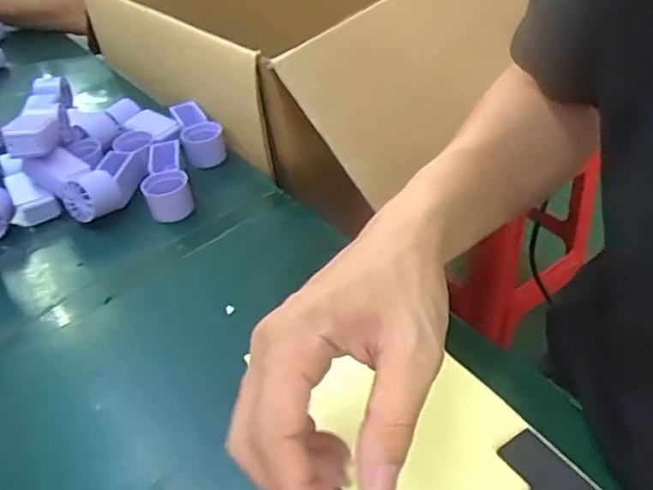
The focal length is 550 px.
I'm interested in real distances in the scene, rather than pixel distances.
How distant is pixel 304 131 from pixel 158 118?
0.184 metres

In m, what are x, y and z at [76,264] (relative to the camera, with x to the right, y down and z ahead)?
(-0.211, 0.016, 0.468)

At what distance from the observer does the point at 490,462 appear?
0.983 ft

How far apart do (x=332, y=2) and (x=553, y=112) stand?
1.081 m

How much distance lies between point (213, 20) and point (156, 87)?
470mm

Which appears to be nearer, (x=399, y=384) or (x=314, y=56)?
(x=399, y=384)

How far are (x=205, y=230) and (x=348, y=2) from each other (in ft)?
3.442

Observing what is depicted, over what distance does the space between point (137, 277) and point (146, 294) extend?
21mm

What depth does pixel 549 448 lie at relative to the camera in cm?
30.3

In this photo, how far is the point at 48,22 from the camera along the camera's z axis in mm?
976

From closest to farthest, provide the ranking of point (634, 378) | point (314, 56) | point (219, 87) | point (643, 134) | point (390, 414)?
point (390, 414) → point (643, 134) → point (634, 378) → point (314, 56) → point (219, 87)

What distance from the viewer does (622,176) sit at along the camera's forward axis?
27.1 centimetres

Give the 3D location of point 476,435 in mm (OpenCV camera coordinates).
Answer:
(84, 107, 310)

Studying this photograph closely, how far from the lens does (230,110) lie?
0.556m

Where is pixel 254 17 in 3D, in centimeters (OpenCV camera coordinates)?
(-15.3, -48.6, 118.1)

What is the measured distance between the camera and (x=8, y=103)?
797mm

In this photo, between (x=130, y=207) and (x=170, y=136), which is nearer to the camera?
(x=130, y=207)

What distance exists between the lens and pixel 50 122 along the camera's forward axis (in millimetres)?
536

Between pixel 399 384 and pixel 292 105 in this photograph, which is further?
pixel 292 105

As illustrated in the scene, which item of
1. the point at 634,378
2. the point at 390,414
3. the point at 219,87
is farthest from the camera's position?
the point at 219,87

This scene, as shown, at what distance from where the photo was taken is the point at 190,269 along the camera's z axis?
0.453 m

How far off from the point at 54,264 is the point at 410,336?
36.0 cm

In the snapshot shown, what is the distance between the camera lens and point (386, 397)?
227mm
